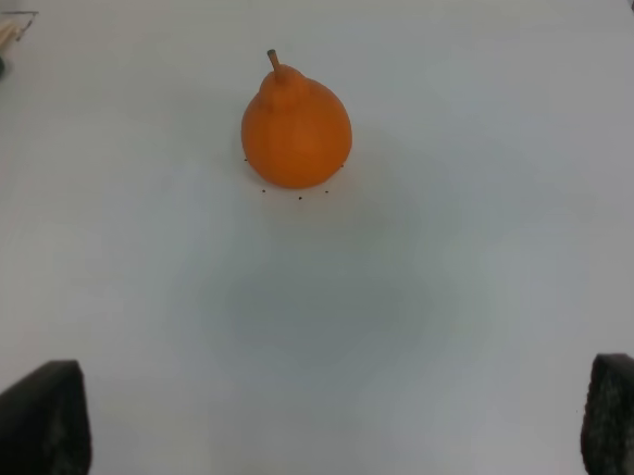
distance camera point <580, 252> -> 17.7 inches
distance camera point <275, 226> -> 18.6 inches
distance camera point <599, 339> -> 16.0 inches
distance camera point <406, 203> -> 19.0 inches
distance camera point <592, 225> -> 18.3 inches
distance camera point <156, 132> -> 21.3 inches
